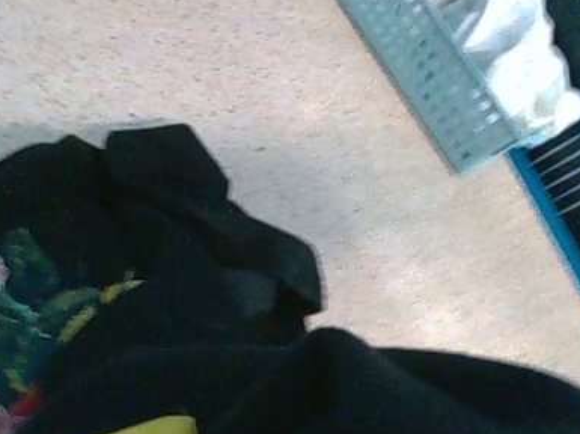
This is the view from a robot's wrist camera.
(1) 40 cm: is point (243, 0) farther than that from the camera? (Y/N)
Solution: Y
